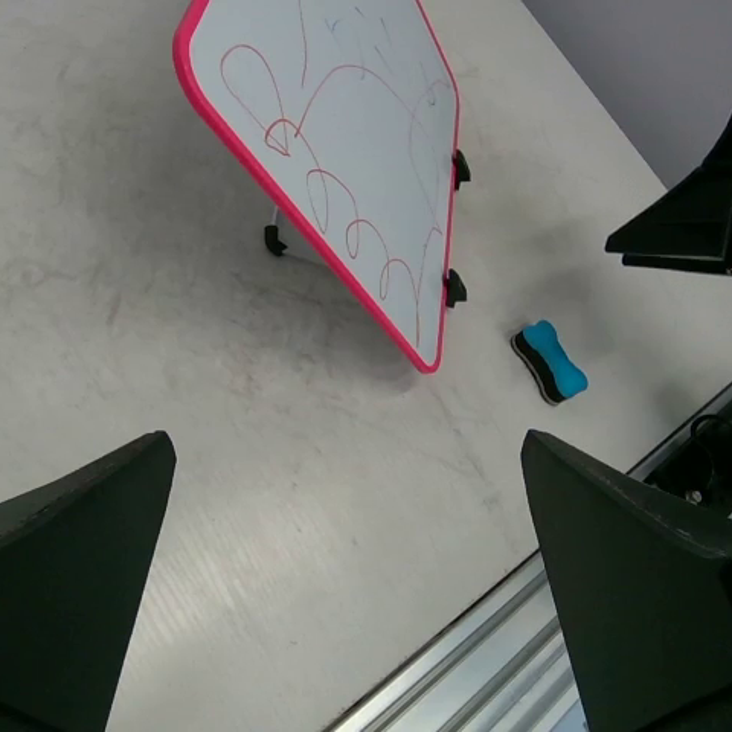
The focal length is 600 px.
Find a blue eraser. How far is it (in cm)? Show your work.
Pixel: (537, 346)
Opposite edges: (527, 326), (571, 397)
Size in the image = √((571 - 527)² + (397 - 326)²) = 84 px
True size ≈ 7.1 cm
Depth = focal length × true size / size in the image = 600 × 7.1 / 84 = 50.7 cm
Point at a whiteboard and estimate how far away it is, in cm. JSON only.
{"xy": [330, 95], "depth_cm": 36.8}
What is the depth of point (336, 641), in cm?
36.4
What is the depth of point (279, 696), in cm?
33.9
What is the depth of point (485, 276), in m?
0.556
